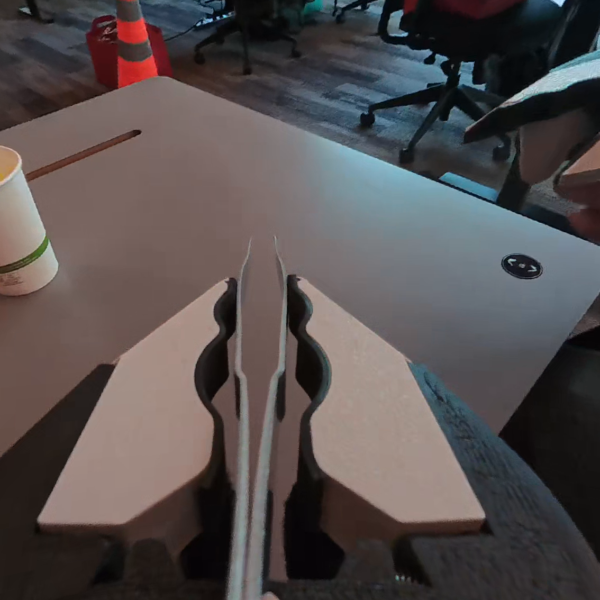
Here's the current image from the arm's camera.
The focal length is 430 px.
(1) Could you figure out which of the black round button at <521, 266> and the grey table at <365, 187> is farther away? Reply in plain English.
Solution: The grey table, it's more distant.
(2) Under 14 centimeters from the camera, point <420, 516>? Answer yes or no.
Solution: Yes
(3) what's the real distance the black round button at <521, 266> to point <373, 278>
Answer in centimeters. Reply in plain English.
Solution: Close to 13.8 centimeters.
(4) Please compare the orange traffic cone at <131, 27> and point <220, 199> and say which is nearer to the camera. Reply in plain English.
Solution: Point <220, 199> is the nearer one.
(5) Estimate how far from the lens point <130, 25> is. Answer in centimeters. Reply in plain English.
Solution: I'd estimate 147.9 centimeters.
(6) What's the length of the vector from the orange traffic cone at <131, 27> to the grey table at <365, 187>? Answer in centimeters. Reply in plain English.
Solution: About 143.2 centimeters.
(7) Distance of point <288, 216> from the lens? Answer in centimeters. Reply in plain English.
Solution: Maybe 47.1 centimeters.
(8) Compare the depth of point <3, 477> and point <373, 278>. Which is farther? Reply in plain English.
Solution: Point <373, 278> is further.
